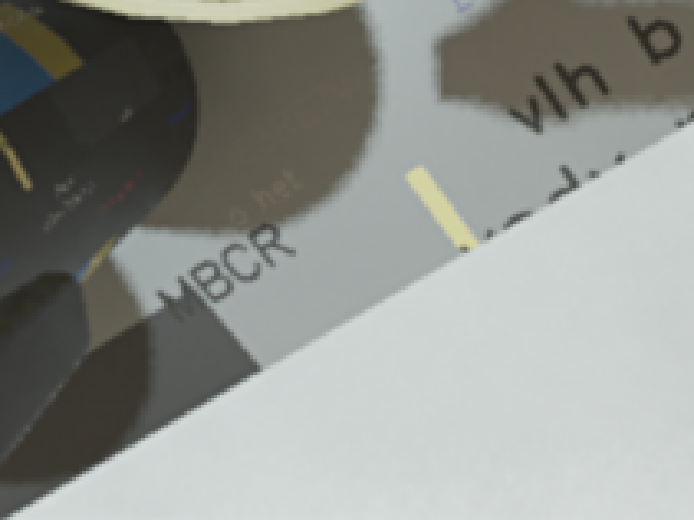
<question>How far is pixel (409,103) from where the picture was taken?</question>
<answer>roughly 235 mm</answer>
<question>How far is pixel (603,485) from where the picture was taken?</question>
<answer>roughly 271 mm</answer>
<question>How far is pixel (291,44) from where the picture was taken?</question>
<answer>roughly 235 mm</answer>
